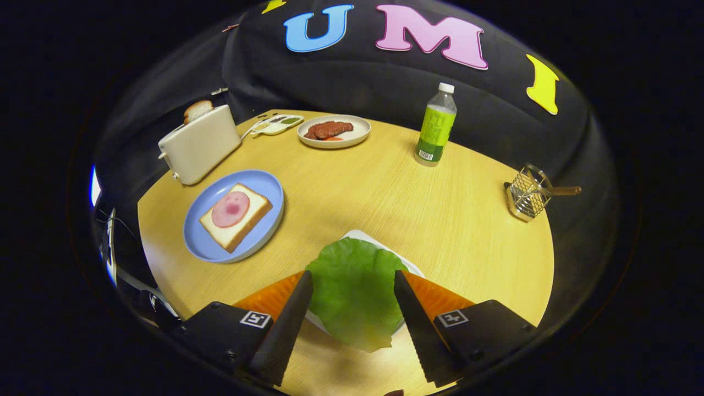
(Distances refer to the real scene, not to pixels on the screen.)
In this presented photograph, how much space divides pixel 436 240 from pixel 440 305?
0.189 meters

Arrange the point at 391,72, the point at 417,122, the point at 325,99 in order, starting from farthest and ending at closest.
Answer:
the point at 325,99
the point at 417,122
the point at 391,72

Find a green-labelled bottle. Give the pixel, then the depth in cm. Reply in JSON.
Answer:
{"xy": [436, 127], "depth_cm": 30.5}

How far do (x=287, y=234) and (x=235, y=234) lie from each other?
84 mm

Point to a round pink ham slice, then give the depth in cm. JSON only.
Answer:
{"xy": [230, 209], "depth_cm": 24.1}

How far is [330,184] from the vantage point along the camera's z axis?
338 millimetres

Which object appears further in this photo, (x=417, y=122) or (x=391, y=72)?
(x=417, y=122)

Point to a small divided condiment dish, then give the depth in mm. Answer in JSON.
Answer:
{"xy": [276, 124], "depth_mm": 507}

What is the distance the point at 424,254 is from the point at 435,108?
305mm

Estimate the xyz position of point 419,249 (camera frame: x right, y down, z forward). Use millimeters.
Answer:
(92, 75, 249)

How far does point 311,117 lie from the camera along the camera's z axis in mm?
573

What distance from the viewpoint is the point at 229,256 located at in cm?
21.2

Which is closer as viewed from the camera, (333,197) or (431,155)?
(333,197)

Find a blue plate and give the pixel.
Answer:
(204, 248)

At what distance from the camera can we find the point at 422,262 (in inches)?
9.21

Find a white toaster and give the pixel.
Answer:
(199,144)

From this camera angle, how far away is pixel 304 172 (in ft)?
1.182

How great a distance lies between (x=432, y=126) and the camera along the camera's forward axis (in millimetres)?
309

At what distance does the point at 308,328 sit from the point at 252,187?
291mm

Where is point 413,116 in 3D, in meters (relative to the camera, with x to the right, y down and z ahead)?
(0.188, -0.341, 0.518)

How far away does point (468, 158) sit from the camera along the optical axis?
1.390 feet

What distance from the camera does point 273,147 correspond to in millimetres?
430

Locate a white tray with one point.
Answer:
(367, 237)
